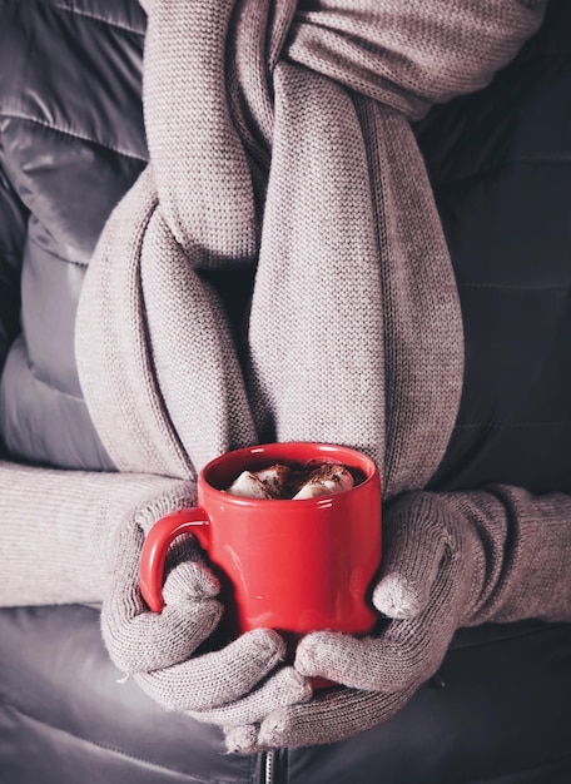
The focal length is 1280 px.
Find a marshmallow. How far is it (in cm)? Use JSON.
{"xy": [326, 482], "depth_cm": 61.0}
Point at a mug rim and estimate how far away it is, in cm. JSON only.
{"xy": [282, 447], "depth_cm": 66.6}
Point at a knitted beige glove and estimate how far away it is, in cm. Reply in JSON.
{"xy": [187, 633], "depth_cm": 61.0}
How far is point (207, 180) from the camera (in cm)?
71.9
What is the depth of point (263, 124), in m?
0.741
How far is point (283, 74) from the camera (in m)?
0.739
